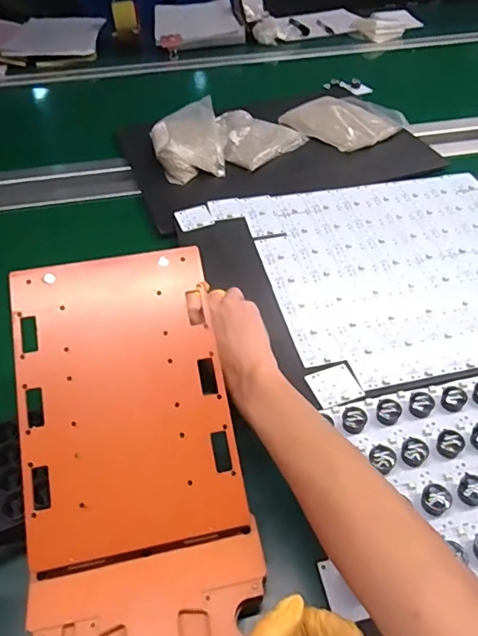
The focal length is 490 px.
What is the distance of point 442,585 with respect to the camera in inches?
10.32

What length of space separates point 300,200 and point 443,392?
0.36 meters

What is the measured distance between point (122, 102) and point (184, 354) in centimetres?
101.0

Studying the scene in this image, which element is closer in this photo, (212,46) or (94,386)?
(94,386)

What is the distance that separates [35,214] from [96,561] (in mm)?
578

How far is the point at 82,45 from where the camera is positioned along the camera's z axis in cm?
117.1

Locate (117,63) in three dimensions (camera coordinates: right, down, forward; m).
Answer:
(-0.292, -0.614, 1.172)

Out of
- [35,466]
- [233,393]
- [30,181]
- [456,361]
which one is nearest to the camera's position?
[35,466]

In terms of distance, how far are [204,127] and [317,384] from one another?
0.52 meters

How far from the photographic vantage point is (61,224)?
771 mm

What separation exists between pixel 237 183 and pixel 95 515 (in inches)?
21.45

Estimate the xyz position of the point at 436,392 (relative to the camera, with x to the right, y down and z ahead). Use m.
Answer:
(0.197, 0.074, 0.485)

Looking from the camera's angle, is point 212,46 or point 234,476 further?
point 212,46

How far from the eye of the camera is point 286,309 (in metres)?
0.58

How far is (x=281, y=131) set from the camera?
0.84m

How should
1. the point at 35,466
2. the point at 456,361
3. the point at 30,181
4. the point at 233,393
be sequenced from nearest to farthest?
the point at 35,466 → the point at 233,393 → the point at 456,361 → the point at 30,181

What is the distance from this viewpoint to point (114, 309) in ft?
1.34

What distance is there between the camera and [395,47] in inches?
47.44

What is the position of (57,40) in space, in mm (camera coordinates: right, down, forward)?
(-441, -673, 1180)

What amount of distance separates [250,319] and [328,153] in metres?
0.44

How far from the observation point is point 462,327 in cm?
55.1

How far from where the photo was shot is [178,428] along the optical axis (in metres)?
0.38

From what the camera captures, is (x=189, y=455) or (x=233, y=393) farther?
(x=233, y=393)
